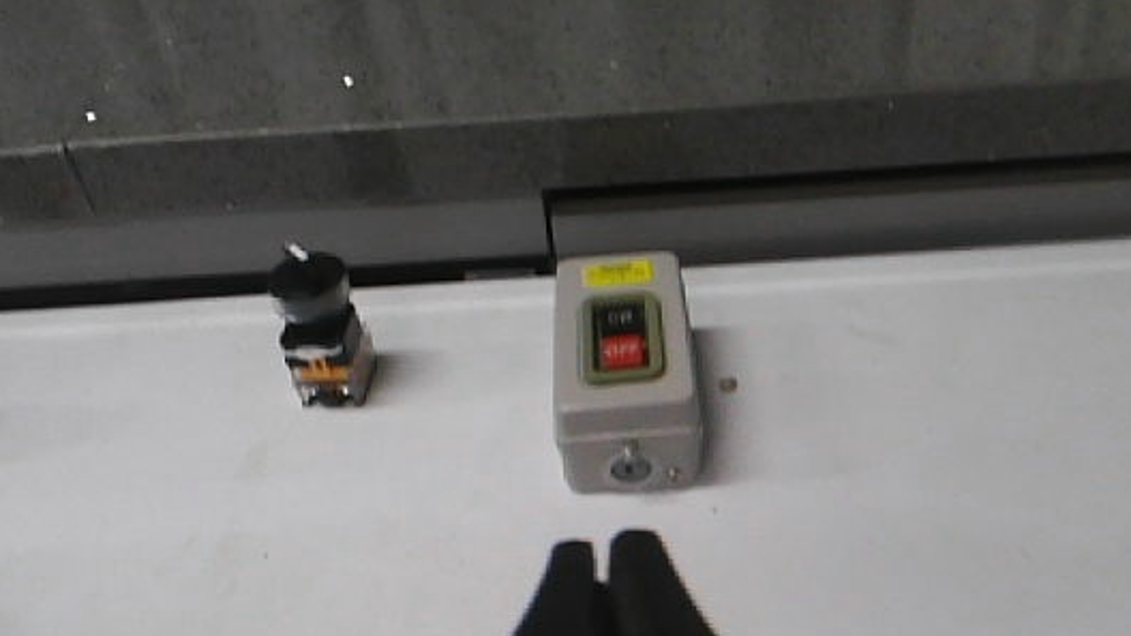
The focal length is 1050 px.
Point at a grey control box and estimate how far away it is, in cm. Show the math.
Pixel: (626, 395)
Edges: (555, 379), (694, 367)
Size in the image = sqrt((694 - 555)^2 + (379 - 367)^2) = 140 px
True size ≈ 5.5 cm
Distance = focal length * true size / size in the image = 1050 * 5.5 / 140 = 41.2 cm
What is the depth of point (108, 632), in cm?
40.3
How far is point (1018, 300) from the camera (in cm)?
51.1
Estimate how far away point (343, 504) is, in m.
0.444
